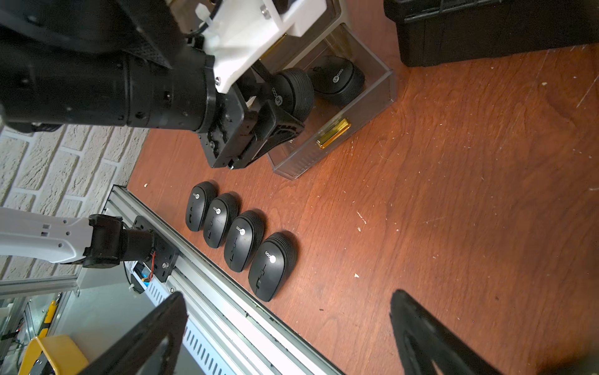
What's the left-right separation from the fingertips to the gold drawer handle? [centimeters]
right 6.6
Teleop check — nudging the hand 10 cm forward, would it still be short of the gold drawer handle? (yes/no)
yes
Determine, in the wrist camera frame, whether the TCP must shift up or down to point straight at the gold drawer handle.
up
